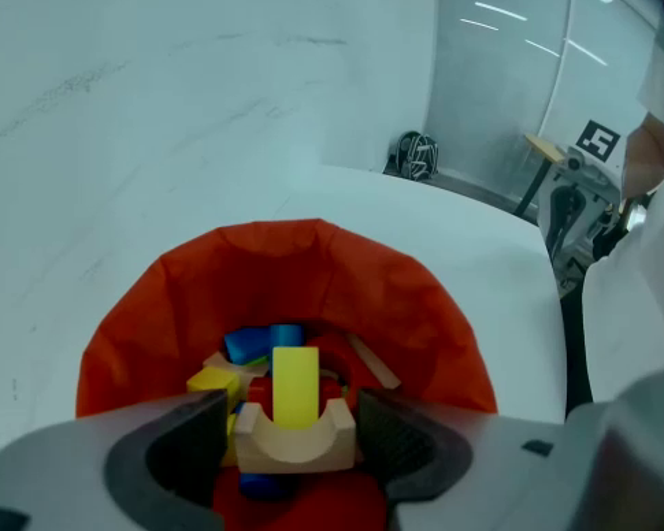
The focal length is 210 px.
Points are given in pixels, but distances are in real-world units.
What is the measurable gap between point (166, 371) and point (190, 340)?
0.029 m

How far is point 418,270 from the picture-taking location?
0.311 ft

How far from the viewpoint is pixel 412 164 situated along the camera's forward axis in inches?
73.28

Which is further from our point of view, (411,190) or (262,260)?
(411,190)

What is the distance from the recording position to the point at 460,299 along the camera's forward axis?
0.307m

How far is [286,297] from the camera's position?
0.142 metres

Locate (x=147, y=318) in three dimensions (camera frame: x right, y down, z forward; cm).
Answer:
(-10.1, 2.7, 8.3)

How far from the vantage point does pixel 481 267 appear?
1.144ft

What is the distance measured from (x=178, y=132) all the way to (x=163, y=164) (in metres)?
0.042

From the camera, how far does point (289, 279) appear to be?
0.430 feet

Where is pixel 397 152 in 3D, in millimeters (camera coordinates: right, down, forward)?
(672, -1120, 1964)

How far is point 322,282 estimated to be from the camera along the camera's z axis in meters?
0.127

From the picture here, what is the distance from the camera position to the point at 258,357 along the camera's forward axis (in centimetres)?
16.1

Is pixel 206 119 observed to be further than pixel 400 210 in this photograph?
No

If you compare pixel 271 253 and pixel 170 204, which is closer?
pixel 271 253

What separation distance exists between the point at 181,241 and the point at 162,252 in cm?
3.0

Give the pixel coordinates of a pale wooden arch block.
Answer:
(292, 445)

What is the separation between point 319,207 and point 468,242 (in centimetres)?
30.7
